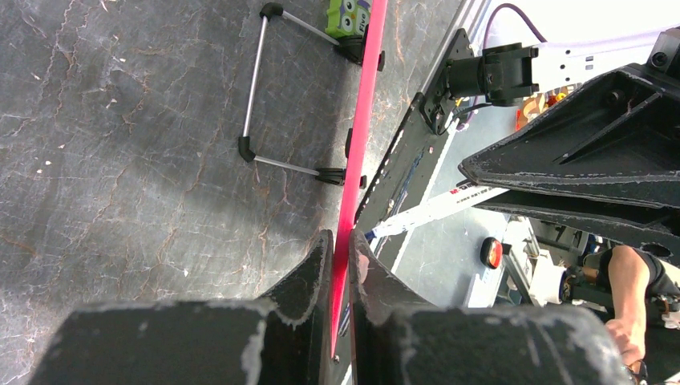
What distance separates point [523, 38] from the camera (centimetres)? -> 79.8 centimetres
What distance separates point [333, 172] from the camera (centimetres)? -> 41.1 centimetres
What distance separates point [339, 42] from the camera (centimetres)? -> 40.5 centimetres
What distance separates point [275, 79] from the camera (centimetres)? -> 35.3 centimetres
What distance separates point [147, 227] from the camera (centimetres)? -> 28.0 centimetres
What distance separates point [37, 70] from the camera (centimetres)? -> 22.4 centimetres
